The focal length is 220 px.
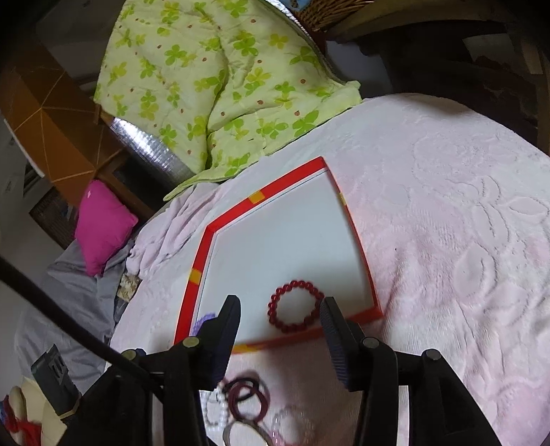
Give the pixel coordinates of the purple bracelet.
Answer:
(198,326)

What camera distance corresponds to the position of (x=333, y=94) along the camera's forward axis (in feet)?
1.81

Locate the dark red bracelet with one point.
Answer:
(296, 284)

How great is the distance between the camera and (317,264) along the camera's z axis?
237mm

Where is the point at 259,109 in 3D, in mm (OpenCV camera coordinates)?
(-57, -410, 711)

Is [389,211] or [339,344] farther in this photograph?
[389,211]

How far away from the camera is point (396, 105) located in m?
0.39

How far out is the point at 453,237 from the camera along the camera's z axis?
15.8 centimetres

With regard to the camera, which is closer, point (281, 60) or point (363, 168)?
point (363, 168)

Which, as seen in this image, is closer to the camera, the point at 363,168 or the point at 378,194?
the point at 378,194

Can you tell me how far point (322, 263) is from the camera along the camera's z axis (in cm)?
23.3

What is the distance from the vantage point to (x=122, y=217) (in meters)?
0.77

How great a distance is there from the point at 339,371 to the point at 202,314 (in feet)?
0.92

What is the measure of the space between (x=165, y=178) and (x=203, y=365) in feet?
3.90

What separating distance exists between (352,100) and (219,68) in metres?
0.53

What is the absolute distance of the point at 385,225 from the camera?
0.730ft

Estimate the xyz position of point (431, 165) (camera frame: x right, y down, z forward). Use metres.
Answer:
(0.206, -0.081, 0.228)

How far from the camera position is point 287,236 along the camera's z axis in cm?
30.0

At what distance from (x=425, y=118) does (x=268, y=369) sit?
0.46 meters
